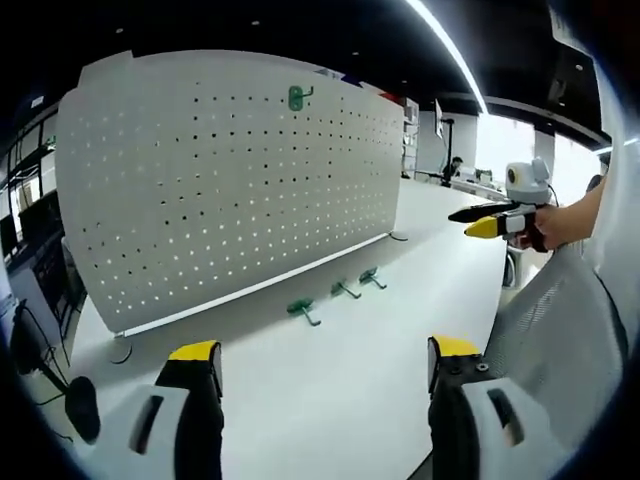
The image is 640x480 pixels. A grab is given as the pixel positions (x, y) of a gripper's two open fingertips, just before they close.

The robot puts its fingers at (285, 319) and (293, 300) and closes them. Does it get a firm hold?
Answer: Yes

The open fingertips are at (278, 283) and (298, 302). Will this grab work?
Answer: No

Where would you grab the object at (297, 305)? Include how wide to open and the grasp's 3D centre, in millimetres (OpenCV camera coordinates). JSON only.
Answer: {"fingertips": [[294, 323], [295, 297]], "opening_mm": 59, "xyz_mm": [-41, 99, 311]}

